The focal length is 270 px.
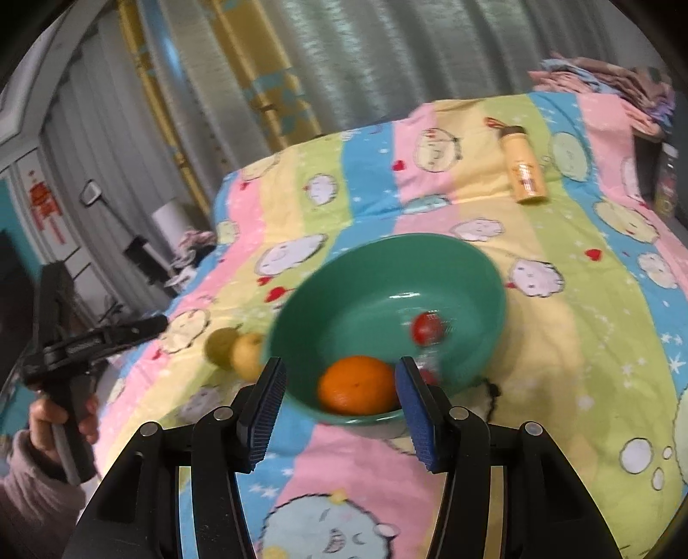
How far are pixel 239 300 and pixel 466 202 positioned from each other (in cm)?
48.3

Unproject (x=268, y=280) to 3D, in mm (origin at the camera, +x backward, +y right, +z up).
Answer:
(-505, -144, 27)

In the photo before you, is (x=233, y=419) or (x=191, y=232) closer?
(x=233, y=419)

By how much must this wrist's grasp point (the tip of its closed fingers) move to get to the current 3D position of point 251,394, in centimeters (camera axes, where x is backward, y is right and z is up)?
(4.2, -3.3, 0.0)

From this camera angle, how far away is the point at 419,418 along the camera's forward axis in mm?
81

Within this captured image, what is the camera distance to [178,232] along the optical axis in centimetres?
111.9

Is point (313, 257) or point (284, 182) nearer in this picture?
point (313, 257)

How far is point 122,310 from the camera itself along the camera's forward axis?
186.4 cm

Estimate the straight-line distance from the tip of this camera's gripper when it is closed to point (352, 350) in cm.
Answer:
16.1

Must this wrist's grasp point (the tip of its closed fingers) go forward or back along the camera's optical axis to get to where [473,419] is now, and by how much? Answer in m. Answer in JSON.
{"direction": "back", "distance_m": 0.059}

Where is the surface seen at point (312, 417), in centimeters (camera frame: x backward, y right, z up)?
(-15.8, -1.9, -8.0)

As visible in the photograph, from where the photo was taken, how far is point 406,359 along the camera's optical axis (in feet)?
0.373

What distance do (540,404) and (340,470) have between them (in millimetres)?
169

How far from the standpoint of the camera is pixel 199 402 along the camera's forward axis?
0.308 meters

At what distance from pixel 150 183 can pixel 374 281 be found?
1.537 metres

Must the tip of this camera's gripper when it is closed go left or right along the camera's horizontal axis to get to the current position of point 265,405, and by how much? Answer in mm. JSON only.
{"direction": "left", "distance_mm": 28}

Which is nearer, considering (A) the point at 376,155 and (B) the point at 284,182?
(A) the point at 376,155

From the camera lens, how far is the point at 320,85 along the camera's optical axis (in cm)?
74.2

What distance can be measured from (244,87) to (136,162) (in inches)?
32.84

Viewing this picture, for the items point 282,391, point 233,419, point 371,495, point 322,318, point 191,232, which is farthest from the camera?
point 191,232

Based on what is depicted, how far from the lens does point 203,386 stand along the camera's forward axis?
0.331 meters

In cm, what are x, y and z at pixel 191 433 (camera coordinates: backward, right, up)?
(-6.8, -4.9, -4.5)

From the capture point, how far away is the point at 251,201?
67.3cm

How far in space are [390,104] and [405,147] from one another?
0.475m

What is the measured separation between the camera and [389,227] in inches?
19.21

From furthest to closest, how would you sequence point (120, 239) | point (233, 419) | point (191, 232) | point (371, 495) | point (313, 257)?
1. point (120, 239)
2. point (191, 232)
3. point (313, 257)
4. point (371, 495)
5. point (233, 419)

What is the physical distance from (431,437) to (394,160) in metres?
0.541
